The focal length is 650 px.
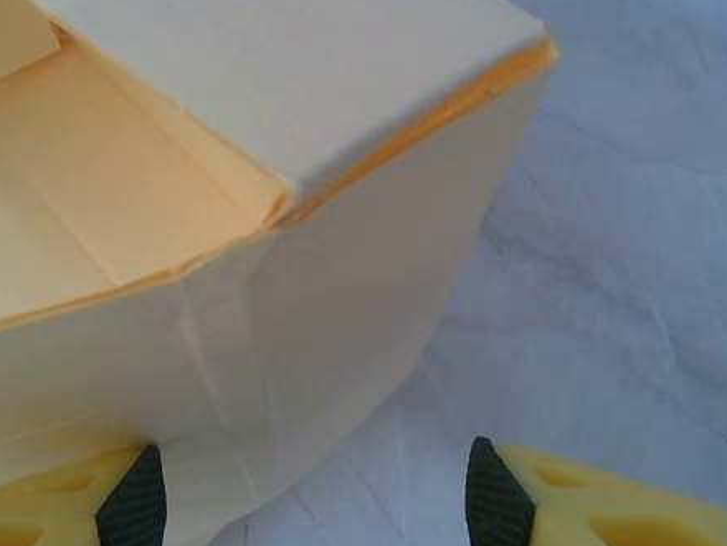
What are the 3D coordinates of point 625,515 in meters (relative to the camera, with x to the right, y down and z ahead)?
(0.028, 0.026, 0.074)

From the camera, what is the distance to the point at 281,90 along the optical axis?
0.233 feet

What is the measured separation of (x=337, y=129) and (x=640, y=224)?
143 mm

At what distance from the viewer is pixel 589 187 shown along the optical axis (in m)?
0.192

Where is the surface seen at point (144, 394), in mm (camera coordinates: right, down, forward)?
(-28, 16, 82)

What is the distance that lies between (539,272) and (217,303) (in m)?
0.133

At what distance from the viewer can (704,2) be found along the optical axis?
0.203 meters

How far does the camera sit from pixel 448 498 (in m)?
0.175

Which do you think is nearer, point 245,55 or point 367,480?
point 245,55

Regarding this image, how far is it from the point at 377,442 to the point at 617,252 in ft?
0.277

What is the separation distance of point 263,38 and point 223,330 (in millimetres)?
35

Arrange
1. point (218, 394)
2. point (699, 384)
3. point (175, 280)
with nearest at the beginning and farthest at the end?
point (175, 280), point (218, 394), point (699, 384)

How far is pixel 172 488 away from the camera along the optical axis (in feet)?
0.363

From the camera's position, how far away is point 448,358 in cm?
18.4

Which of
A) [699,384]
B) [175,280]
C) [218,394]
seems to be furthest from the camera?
[699,384]

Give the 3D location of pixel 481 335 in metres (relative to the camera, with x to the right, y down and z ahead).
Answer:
(0.032, 0.017, 0.185)

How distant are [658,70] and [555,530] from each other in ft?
0.561

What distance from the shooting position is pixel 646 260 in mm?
185

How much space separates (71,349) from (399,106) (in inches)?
1.78

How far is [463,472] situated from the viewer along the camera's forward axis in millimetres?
176

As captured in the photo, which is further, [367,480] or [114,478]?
[367,480]

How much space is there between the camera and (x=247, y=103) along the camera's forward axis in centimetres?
6.9

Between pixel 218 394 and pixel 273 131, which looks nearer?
pixel 273 131
